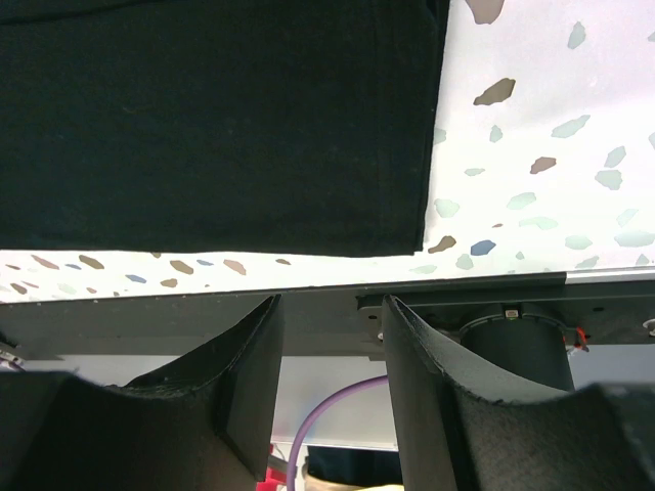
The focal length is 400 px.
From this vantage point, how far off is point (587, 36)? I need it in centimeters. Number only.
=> 13.0
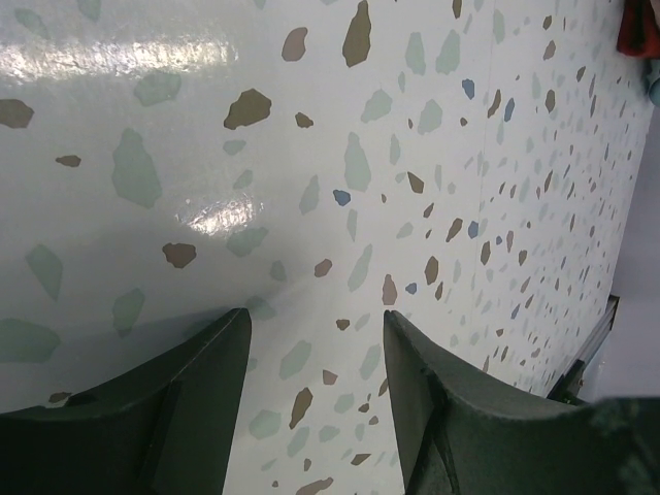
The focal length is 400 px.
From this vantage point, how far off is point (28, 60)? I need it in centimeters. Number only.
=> 9.0
